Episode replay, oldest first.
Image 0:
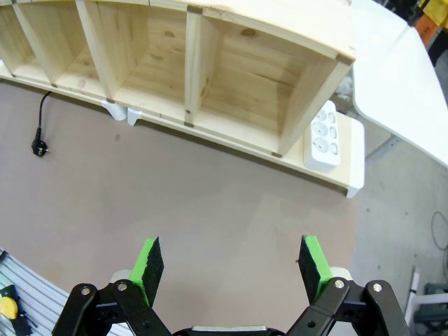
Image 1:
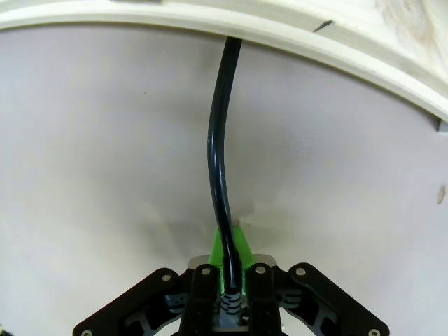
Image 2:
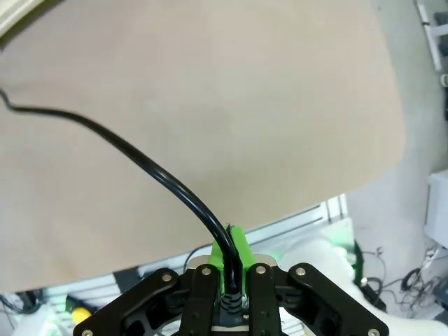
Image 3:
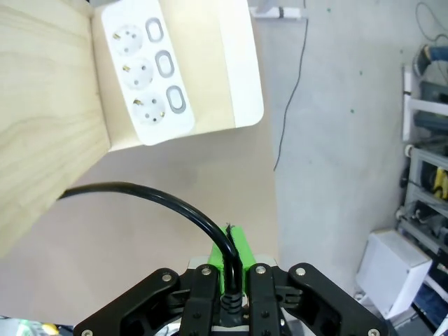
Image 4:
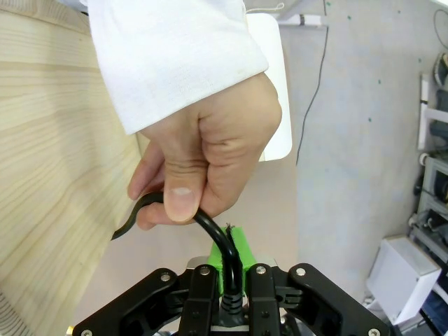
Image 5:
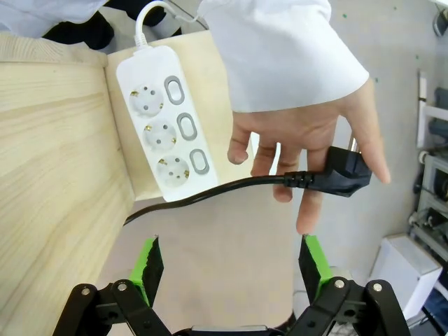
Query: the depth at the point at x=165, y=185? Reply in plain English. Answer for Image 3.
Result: That's 39.6 centimetres.
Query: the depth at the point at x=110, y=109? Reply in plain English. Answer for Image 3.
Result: Estimated at 29.8 centimetres.
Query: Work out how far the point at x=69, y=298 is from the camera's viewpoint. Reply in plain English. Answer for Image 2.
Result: 52.4 centimetres or so.
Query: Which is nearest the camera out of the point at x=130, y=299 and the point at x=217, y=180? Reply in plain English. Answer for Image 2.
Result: It looks like the point at x=130, y=299 is nearer.
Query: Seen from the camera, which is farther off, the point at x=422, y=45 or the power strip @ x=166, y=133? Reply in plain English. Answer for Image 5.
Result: I think the point at x=422, y=45.
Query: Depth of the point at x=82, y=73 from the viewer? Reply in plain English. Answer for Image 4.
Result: The depth is 17.8 centimetres.
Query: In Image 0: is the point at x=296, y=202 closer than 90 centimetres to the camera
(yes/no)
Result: yes
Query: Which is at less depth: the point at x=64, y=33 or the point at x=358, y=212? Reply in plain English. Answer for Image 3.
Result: It's the point at x=64, y=33.
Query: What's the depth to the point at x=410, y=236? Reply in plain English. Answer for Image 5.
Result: Approximately 156.7 centimetres.
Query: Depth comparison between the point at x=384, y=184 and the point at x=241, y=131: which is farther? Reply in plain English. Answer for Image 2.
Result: the point at x=384, y=184
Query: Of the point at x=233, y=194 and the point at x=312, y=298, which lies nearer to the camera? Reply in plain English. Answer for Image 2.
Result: Pretty sure it's the point at x=312, y=298.
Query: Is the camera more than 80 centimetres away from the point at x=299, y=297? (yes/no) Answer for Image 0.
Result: no
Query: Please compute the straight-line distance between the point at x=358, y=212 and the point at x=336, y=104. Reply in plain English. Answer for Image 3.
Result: Somewhere around 75.8 centimetres.
